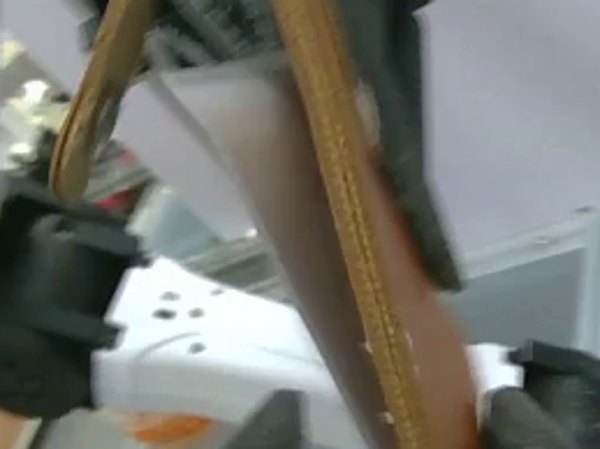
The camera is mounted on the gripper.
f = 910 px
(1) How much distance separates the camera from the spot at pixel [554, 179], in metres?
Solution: 0.706 m
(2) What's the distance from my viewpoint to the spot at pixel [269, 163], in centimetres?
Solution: 11.9 cm
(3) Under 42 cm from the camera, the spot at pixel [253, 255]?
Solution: No
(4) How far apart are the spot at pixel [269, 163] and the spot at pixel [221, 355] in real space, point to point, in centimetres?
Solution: 30.5 cm
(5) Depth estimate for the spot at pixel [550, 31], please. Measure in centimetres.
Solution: 61.7 cm
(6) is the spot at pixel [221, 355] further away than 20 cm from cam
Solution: Yes
